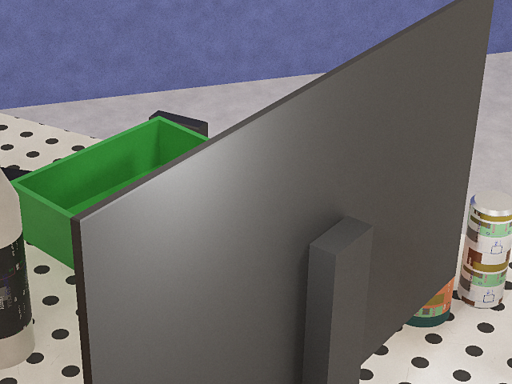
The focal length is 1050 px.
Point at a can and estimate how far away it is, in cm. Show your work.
Location: (486, 250)
Endpoints: (478, 308), (495, 191)
Apparent size = √((495 - 478)² + (308 - 191)²) = 118 px
Actual size ≈ 14.0 cm
Depth = focal length × actual size / apparent size = 1050 × 14.0 / 118 = 124.6 cm
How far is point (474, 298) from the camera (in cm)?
121.7
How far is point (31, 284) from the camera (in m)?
1.251
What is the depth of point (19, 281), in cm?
108.4
